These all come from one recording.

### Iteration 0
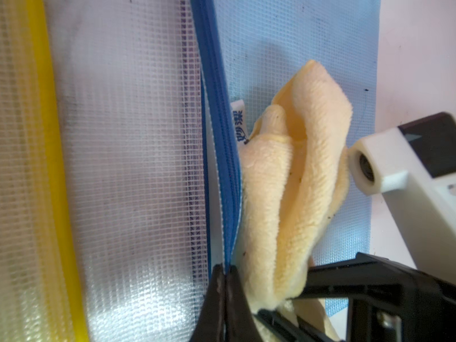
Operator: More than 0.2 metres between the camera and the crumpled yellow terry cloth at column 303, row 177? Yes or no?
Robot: no
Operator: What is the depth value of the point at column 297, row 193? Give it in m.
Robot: 0.092
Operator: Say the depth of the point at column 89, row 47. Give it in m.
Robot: 0.086

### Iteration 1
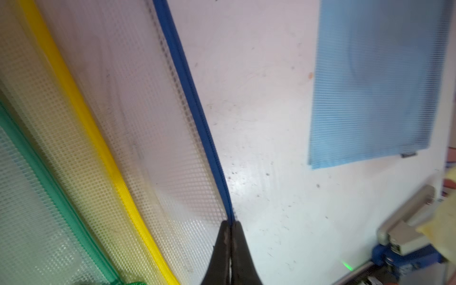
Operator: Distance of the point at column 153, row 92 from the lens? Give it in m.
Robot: 0.136

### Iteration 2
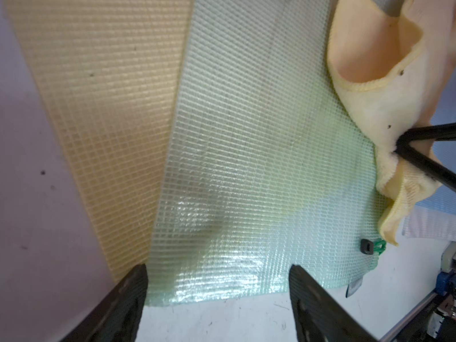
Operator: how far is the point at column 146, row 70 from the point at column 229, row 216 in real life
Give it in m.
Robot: 0.088

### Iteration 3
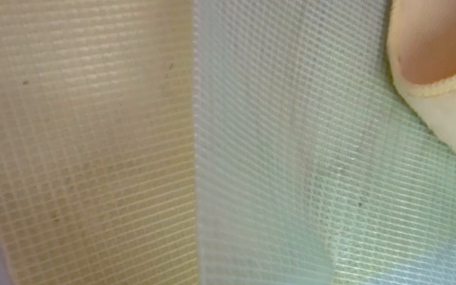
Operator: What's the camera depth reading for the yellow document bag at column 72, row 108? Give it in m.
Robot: 0.105
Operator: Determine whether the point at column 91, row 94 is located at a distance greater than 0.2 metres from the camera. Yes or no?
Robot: no
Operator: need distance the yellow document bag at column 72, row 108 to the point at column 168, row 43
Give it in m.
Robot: 0.036
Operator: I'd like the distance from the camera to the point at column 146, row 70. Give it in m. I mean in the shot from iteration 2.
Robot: 0.084

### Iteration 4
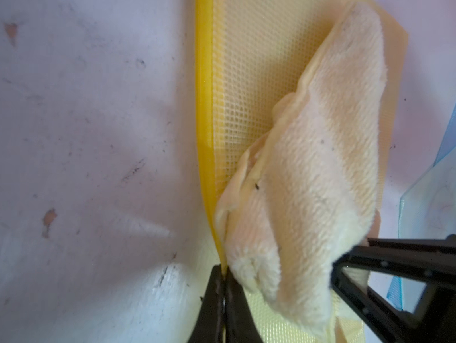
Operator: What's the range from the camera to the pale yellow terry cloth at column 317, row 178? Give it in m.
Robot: 0.080
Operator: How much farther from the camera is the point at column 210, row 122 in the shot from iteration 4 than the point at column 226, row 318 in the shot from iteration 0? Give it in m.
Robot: 0.021
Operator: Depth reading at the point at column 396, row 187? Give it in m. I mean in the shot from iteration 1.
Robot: 0.272

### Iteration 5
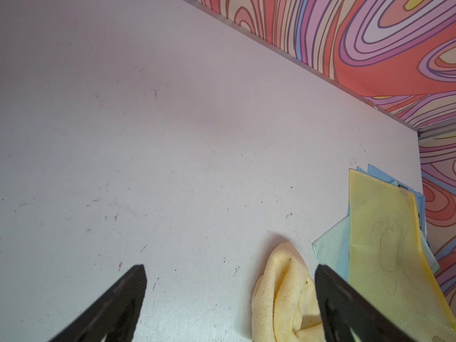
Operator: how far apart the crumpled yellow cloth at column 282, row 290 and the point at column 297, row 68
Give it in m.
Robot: 0.459
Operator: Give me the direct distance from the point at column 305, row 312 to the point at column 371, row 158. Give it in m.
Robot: 0.407
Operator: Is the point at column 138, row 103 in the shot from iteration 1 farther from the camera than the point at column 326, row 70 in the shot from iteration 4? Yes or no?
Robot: yes
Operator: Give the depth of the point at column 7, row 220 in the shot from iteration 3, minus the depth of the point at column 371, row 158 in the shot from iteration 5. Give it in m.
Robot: -0.424
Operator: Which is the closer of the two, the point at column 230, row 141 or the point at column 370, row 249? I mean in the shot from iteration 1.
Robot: point at column 230, row 141
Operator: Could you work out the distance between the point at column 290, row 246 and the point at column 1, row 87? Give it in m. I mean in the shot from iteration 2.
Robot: 0.177
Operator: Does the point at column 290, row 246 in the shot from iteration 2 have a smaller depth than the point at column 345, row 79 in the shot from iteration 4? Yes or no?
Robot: no
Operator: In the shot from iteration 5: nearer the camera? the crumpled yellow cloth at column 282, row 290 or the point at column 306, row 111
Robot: crumpled yellow cloth at column 282, row 290
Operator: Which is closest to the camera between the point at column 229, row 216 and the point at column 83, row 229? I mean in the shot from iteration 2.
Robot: point at column 83, row 229
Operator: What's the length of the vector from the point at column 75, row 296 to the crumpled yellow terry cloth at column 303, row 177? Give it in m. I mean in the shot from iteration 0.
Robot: 0.122
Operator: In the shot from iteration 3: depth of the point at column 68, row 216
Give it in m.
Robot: 0.104
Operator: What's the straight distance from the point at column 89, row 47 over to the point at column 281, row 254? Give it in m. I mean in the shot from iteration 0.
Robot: 0.126
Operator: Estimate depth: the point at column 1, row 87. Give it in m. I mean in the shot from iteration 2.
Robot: 0.063
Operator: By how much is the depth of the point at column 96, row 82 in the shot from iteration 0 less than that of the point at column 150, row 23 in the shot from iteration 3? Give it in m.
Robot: 0.026
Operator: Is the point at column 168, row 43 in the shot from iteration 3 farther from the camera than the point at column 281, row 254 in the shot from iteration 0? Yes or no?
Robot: yes
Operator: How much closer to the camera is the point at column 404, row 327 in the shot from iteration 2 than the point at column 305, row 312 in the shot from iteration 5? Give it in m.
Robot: 0.071
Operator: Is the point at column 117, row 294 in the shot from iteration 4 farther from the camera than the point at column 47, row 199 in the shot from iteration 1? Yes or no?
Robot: no
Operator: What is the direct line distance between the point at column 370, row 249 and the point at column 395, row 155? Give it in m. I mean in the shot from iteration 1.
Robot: 0.165
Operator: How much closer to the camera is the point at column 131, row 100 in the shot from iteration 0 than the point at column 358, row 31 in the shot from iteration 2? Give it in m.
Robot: 0.055
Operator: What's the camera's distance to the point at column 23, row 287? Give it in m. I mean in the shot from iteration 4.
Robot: 0.071
